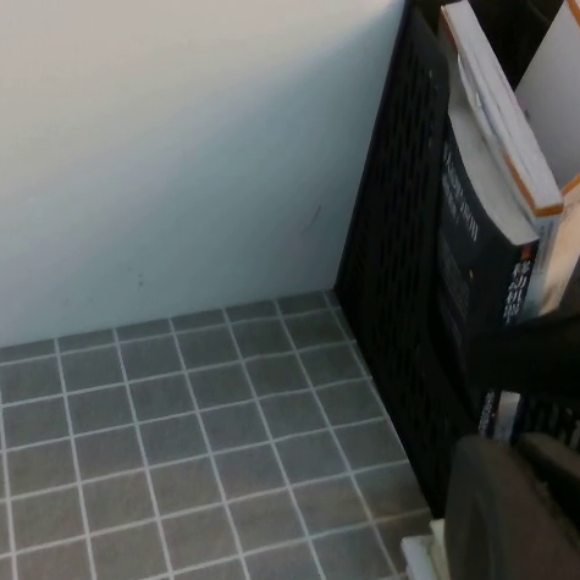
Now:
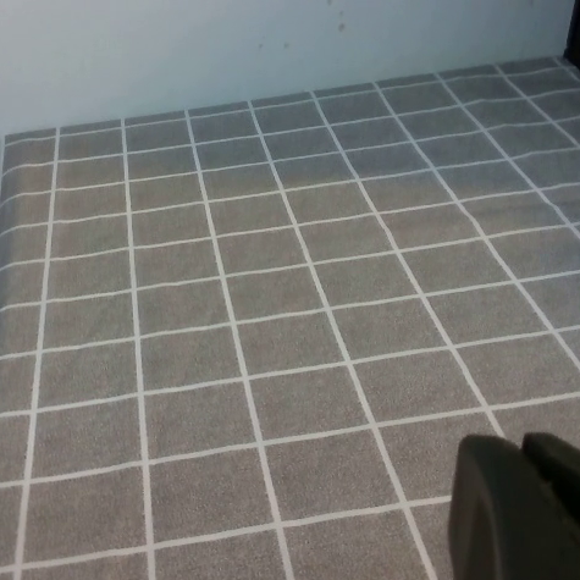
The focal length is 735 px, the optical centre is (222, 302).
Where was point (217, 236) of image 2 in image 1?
[17, 549]
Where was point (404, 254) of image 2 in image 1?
[177, 573]
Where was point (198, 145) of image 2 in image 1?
[5, 410]
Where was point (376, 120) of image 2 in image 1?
[169, 377]
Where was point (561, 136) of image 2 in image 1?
[316, 410]
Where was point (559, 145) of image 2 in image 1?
[314, 425]
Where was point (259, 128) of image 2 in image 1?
[64, 386]
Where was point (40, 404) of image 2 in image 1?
out of view
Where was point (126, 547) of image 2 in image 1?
out of view
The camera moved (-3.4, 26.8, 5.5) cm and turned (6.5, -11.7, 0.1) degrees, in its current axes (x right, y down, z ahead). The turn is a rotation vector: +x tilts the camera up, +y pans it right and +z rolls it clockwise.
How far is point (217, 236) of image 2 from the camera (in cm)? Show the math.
Match in image 1: (17, 549)
Lens distortion: small
With the camera's turn undone = (17, 549) rotated by (-6.5, 11.7, -0.1) degrees = (167, 635)
Shift in y = 635 - 236 = 399 px
Pixels from centre = 635 - 302 = 333 px
Depth = (focal length * move down - pixels from centre * move ahead) / shift = (735 * 26.8 - 333 * 5.5) / 399 = (19698 - 1831.5) / 399 = 17866.5 / 399 = 44.8 cm
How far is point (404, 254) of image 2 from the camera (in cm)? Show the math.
Match in image 1: (177, 573)
Lens distortion: small
With the camera's turn undone = (177, 573) rotated by (-6.5, 11.7, -0.1) degrees = (330, 675)
Shift in y = 675 - 254 = 421 px
Pixels from centre = 675 - 302 = 373 px
Depth = (focal length * move down - pixels from centre * move ahead) / shift = (735 * 26.8 - 373 * 5.5) / 421 = (19698 - 2051.5) / 421 = 17646.5 / 421 = 41.9 cm
